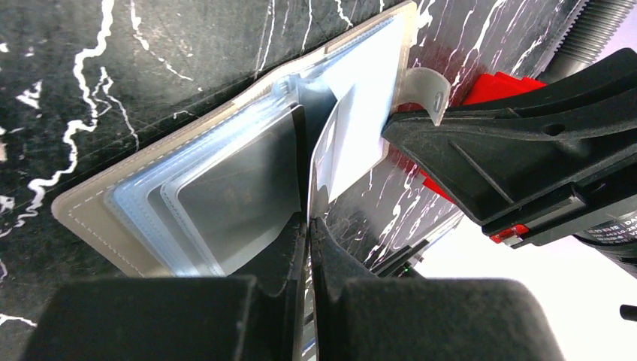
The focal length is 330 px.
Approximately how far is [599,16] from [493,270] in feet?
1.648

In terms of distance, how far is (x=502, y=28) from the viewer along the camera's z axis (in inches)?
9.81

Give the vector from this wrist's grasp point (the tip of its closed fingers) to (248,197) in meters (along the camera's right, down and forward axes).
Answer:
(-0.025, -0.012, -0.014)

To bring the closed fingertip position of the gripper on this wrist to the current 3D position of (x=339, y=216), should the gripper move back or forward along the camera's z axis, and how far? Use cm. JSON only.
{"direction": "forward", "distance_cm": 8.7}

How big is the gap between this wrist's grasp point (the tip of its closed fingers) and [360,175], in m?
0.070

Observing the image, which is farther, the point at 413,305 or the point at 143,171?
the point at 143,171

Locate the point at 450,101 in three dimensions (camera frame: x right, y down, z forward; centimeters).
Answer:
(11.3, -6.7, 26.5)

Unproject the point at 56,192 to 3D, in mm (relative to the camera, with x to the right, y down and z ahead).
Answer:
(-70, 2, 88)

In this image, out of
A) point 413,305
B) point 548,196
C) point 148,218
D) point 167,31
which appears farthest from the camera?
point 548,196

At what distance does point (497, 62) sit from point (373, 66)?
0.677 feet

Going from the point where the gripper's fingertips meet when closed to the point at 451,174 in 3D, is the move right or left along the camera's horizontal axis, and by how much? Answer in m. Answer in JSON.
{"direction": "right", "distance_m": 0.083}

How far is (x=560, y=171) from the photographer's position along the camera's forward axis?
158mm

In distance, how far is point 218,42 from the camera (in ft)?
0.315

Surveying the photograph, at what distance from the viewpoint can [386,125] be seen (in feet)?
0.607

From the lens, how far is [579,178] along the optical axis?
6.05 inches

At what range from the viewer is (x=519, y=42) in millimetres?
302

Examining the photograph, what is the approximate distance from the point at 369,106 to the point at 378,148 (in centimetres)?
4.3

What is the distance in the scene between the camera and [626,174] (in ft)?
0.490

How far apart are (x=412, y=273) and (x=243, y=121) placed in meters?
0.467

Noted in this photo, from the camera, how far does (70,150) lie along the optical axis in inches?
3.32

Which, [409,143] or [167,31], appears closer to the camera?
[167,31]

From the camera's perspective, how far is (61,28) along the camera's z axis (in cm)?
6.9

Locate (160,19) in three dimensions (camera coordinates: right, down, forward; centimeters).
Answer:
(-3.9, -4.2, 8.1)

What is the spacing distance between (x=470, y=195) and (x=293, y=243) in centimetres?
13.1

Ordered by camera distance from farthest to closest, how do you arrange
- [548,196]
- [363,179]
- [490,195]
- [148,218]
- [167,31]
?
[363,179]
[490,195]
[548,196]
[148,218]
[167,31]

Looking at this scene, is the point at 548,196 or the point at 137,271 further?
the point at 548,196

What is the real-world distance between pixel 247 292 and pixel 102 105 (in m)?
0.075
